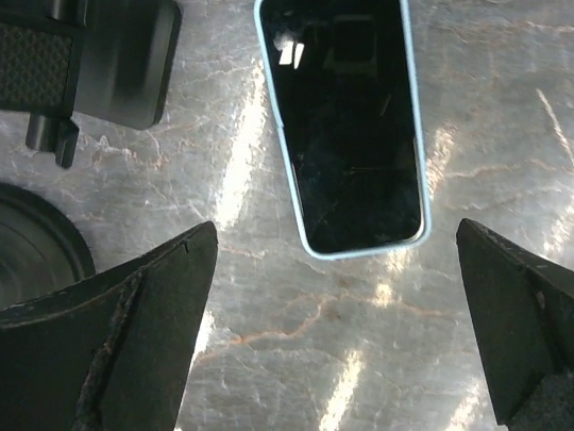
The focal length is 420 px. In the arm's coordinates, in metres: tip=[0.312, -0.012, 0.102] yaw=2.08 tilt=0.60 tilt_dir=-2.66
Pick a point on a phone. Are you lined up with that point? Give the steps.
Phone: pixel (334, 31)
Spot straight below the gripper: (336, 170)
Error right in the image ≈ 0.000 m
Error up in the image ≈ 0.071 m
Image right, in the arm's axes = (cos(yaw), sin(yaw)) = (cos(2.08), sin(2.08)) = (-0.487, 0.873)
Image up, in the arm's axes = (-sin(yaw), cos(yaw)) = (-0.873, -0.487)
Move = error right × image right + error up × image up = 0.000 × (-0.487, 0.873) + 0.071 × (-0.873, -0.487) = (-0.062, -0.035) m
Target = tip + move = (0.312, -0.012) + (-0.062, -0.035) = (0.250, -0.047) m
Distance to move = √((-0.062)² + (-0.035)²) = 0.071 m
Lined up (within 0.02 m)? 0.071 ≥ 0.02, so no
